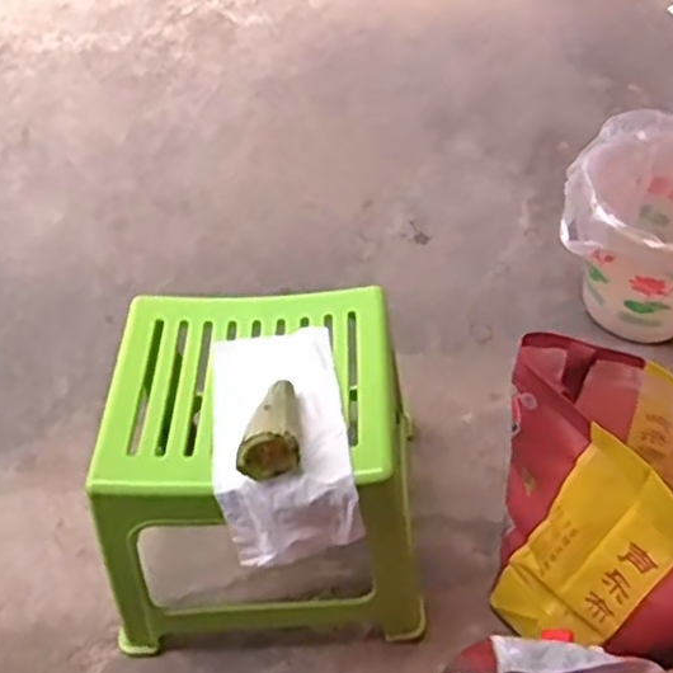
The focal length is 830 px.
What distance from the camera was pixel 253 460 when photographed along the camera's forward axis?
74.8 cm

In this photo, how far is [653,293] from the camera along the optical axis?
1.06 meters

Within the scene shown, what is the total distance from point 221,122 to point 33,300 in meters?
0.49

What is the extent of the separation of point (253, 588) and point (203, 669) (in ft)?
0.33

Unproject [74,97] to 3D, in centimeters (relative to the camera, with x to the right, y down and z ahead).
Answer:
(-50.7, -46.6, 163.1)

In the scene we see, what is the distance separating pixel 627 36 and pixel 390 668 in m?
1.26

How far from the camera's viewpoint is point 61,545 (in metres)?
1.08

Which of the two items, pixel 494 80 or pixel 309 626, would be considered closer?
pixel 309 626

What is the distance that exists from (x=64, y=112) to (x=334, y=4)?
2.039 ft

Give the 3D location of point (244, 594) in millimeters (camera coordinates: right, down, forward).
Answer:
(-105, 300, 988)

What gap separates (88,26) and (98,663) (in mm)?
1332

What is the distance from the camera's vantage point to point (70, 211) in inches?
57.06

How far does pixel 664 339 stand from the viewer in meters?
1.15

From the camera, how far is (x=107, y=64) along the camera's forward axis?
5.453 feet

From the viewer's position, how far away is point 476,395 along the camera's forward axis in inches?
44.69

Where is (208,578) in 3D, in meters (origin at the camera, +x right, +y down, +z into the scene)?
(-0.148, 0.284, 1.003)

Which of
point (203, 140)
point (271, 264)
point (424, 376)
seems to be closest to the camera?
point (424, 376)

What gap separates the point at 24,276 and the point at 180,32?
2.166 ft

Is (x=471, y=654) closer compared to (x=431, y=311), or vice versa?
(x=471, y=654)

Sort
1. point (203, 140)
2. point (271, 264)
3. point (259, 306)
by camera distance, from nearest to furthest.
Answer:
1. point (259, 306)
2. point (271, 264)
3. point (203, 140)

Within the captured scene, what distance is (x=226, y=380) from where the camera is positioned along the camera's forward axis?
854mm

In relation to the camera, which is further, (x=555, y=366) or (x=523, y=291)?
(x=523, y=291)

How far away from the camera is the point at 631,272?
1059mm
